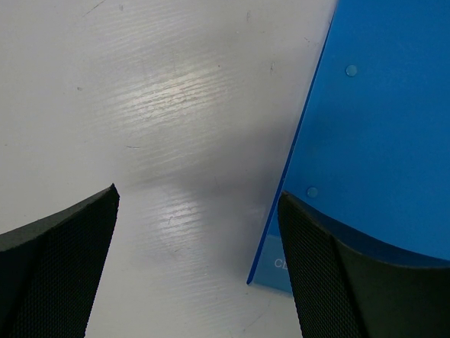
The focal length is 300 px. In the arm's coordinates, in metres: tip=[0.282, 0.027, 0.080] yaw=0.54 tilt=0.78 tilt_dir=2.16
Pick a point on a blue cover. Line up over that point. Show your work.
Blue cover: pixel (371, 165)
Where the gripper would land: (205, 173)
Error right in the image ≈ 0.118 m
Error up in the image ≈ 0.010 m
Image right, in the arm's axes = (cos(yaw), sin(yaw)) = (cos(0.54), sin(0.54)) = (0.858, 0.514)
Image up, in the arm's axes = (-sin(yaw), cos(yaw)) = (-0.514, 0.858)
Move = error right * image right + error up * image up = 0.118 * (0.858, 0.514) + 0.010 * (-0.514, 0.858) = (0.096, 0.069) m
Goal = tip + move = (0.282, 0.027) + (0.096, 0.069) = (0.378, 0.096) m
Distance to move = sqrt(0.096^2 + 0.069^2) = 0.118 m
Lined up to begin with (within 0.02 m)? 0.118 >= 0.02, so no
